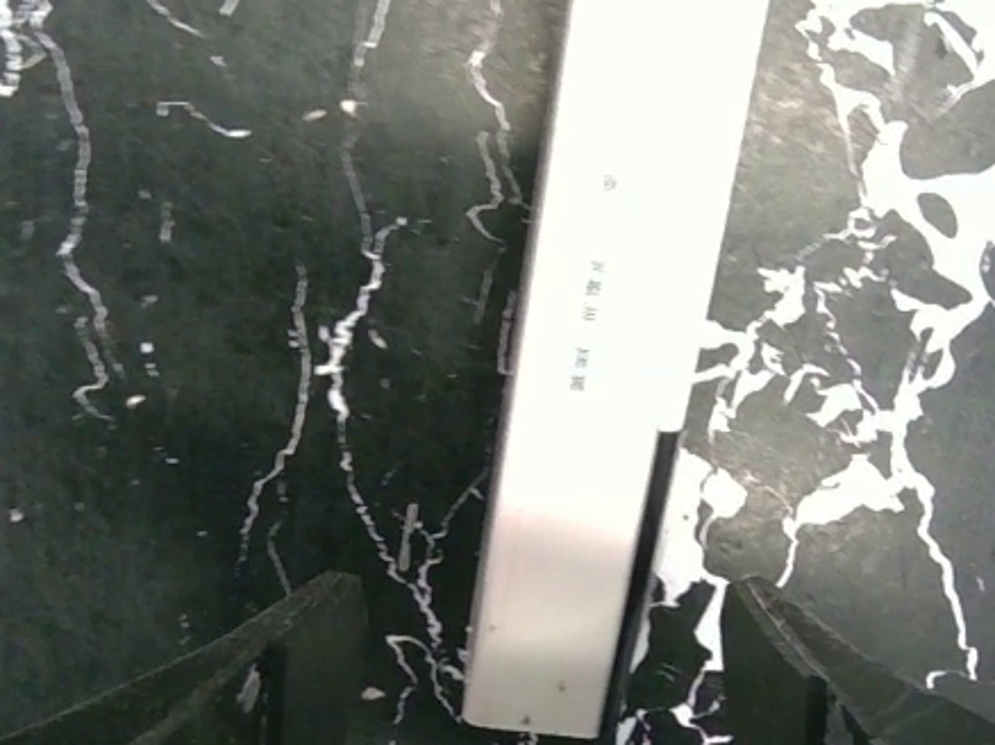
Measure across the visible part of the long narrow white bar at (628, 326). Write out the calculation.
Actual span ≈ 2.5 cm
Edge pixels: (520, 304), (696, 340)
Span in the image = √((696 − 520)² + (340 − 304)²) = 180 px
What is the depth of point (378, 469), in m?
0.169
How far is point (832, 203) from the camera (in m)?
0.162
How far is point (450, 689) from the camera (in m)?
0.183
